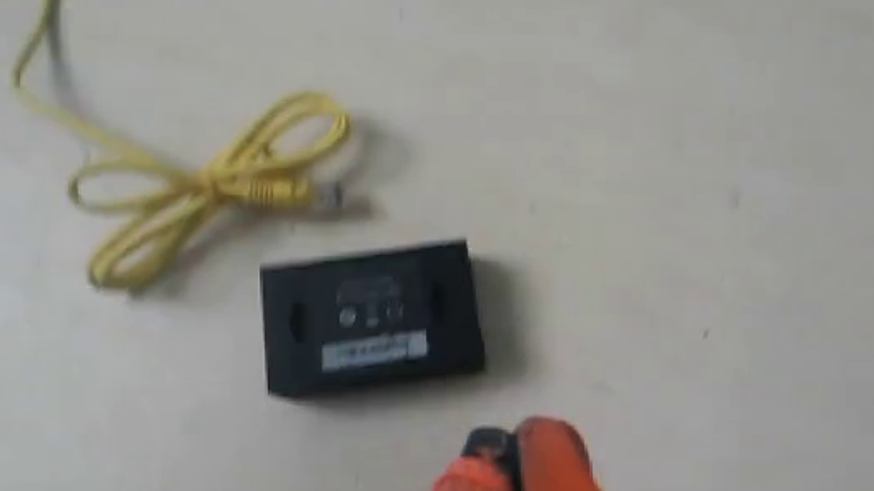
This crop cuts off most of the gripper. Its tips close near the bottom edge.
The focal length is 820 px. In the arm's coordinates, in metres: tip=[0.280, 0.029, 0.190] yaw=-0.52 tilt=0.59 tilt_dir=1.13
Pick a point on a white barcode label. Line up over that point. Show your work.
White barcode label: pixel (398, 347)
Where the gripper would land: (534, 471)
Gap right in the image ≈ -0.052 m
Gap up in the image ≈ 0.045 m
Image right, in the arm's axes = (cos(yaw), sin(yaw)) = (cos(-0.52), sin(-0.52)) = (0.868, -0.497)
Image up, in the arm's axes = (-sin(yaw), cos(yaw)) = (0.497, 0.868)
Move = gap right × image right + gap up × image up = -0.052 × (0.868, -0.497) + 0.045 × (0.497, 0.868) = (-0.023, 0.065) m
Target = tip + move = (0.280, 0.029) + (-0.023, 0.065) = (0.257, 0.094) m
Length of the move = √((-0.023)² + 0.065²) = 0.069 m
Lined up to begin with (within 0.02 m)? 0.069 ≥ 0.02, so no
